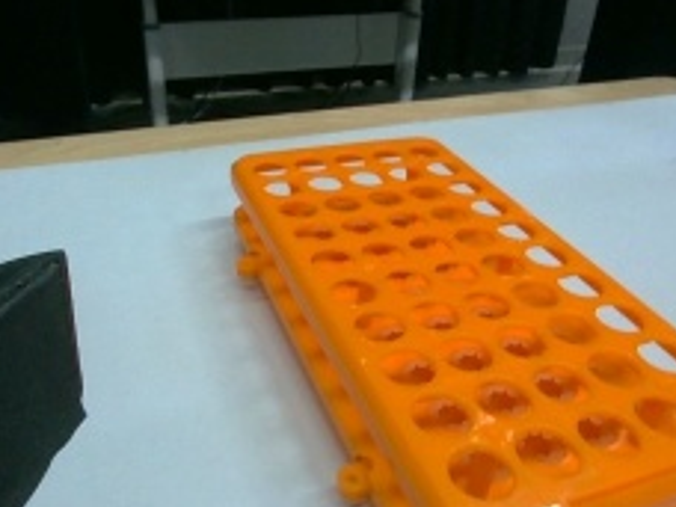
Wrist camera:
### Which of the spot at [633, 63] and the orange rack at [461, 342] is at the front, depth-wise?
a: the orange rack at [461, 342]
b: the spot at [633, 63]
a: the orange rack at [461, 342]

### Of the spot at [306, 96] and the spot at [529, 327], which lies nearer to the camera?
a: the spot at [529, 327]
b: the spot at [306, 96]
a: the spot at [529, 327]

### Work out how far the spot at [81, 469] is from the orange rack at [461, 342].
a: 66.1 centimetres
b: 6.7 centimetres
c: 30.9 centimetres
d: 14.4 centimetres
d: 14.4 centimetres

### Report the depth value at the spot at [336, 443].
a: 72.4 centimetres
b: 42.4 centimetres
c: 24.8 centimetres
c: 24.8 centimetres

### Distance of the spot at [81, 469] from the lens?
a: 23.1 centimetres
b: 13.1 centimetres
a: 23.1 centimetres

### What's the depth of the spot at [232, 42] in this frame?
a: 712.7 centimetres
b: 357.0 centimetres
c: 89.6 centimetres
d: 178.8 centimetres
d: 178.8 centimetres

### Measure the spot at [306, 96] to the spot at [232, 42], straight line.
a: 55.8 centimetres
b: 13.6 centimetres
c: 27.5 centimetres
a: 55.8 centimetres

### Please verify whether the lens is less than 17 centimetres from the spot at [380, 321].
a: Yes
b: No
b: No

